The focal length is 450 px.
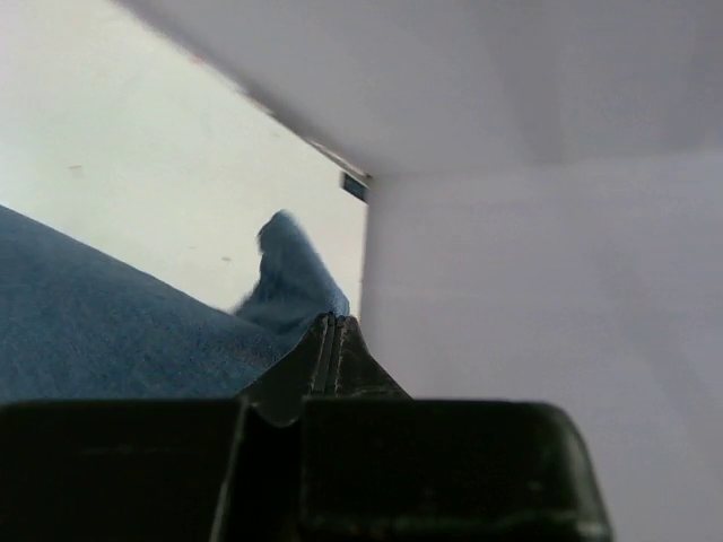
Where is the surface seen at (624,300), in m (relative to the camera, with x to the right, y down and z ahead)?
(0.454, 0.043, 0.736)

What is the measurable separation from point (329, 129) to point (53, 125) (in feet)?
1.40

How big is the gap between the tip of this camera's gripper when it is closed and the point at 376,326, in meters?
0.79

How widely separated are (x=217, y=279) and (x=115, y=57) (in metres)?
0.26

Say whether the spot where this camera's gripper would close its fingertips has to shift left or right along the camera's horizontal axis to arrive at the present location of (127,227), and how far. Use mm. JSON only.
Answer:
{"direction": "left", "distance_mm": 220}

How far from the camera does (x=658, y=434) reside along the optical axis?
696 mm

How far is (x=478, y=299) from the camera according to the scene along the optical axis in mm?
846

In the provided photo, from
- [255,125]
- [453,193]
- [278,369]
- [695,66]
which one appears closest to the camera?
[278,369]

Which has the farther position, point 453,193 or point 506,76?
point 453,193

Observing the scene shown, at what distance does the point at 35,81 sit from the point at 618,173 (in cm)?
82.1

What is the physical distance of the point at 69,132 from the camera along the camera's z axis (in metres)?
0.39

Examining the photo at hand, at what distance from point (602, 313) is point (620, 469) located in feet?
0.83

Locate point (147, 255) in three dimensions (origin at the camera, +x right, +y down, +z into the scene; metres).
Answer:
(-0.215, -0.020, 0.462)

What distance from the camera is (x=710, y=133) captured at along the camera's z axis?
639 mm

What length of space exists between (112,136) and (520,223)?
67.6 cm

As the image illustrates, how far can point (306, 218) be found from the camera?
2.402 feet

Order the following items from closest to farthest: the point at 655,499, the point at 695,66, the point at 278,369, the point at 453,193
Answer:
the point at 278,369
the point at 695,66
the point at 655,499
the point at 453,193

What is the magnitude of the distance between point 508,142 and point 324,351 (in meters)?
0.72

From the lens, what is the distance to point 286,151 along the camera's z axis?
2.232ft

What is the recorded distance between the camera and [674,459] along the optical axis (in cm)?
68.2

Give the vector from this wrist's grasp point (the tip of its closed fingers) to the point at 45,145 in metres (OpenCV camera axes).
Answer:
(-0.256, -0.127, 0.223)

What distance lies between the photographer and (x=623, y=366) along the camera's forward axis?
728 millimetres

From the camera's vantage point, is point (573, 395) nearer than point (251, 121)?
No

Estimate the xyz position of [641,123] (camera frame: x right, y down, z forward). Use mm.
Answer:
(412, -217, 628)

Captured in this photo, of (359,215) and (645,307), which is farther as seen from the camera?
(359,215)

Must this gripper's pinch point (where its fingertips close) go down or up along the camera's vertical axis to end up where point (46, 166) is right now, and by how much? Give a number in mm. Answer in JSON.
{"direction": "up", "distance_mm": 109}

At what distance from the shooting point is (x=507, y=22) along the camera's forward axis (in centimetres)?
43.4
